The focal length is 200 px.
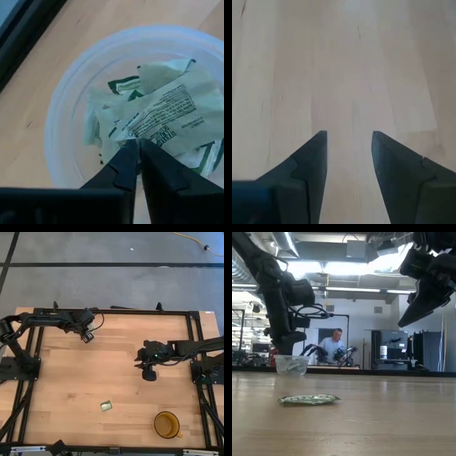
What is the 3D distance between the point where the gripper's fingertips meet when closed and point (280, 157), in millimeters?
125

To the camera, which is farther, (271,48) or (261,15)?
(261,15)

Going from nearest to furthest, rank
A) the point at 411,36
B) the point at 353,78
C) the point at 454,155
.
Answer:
1. the point at 454,155
2. the point at 353,78
3. the point at 411,36

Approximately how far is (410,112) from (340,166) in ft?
0.327

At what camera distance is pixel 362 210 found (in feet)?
0.640

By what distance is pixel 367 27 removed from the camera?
0.278m

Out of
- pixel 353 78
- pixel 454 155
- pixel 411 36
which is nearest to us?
pixel 454 155

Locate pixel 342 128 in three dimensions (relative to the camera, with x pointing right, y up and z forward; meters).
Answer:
(-0.002, -0.018, 0.224)

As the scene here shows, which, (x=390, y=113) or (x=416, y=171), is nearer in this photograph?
(x=416, y=171)

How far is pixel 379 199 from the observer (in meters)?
0.199

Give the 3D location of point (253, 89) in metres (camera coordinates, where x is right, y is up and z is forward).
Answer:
(-0.109, 0.027, 0.237)

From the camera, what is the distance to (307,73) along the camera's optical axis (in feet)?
0.812

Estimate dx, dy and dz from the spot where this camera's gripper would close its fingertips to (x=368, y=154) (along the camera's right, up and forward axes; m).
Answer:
(0.022, -0.027, 0.105)

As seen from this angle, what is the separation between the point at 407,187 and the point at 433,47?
0.246 metres

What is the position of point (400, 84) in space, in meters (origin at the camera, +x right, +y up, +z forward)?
(0.067, 0.032, 0.247)

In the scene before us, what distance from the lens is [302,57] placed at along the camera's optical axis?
0.841 feet

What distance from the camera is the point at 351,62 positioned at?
0.839 ft

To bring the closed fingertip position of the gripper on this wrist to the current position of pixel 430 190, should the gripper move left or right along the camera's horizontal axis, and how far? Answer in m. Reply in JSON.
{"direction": "right", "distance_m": 0.021}

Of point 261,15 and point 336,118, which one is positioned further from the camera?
point 261,15

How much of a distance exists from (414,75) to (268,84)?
17.8 cm

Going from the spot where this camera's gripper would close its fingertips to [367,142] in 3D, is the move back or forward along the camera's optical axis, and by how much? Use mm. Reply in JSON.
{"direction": "forward", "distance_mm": 110}

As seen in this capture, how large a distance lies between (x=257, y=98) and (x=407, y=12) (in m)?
0.236

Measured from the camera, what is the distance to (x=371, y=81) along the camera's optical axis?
24.7 centimetres

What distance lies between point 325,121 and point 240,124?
0.316 ft

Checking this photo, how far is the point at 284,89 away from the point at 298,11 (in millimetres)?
126

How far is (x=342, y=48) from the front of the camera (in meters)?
0.264

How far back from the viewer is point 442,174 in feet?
0.219
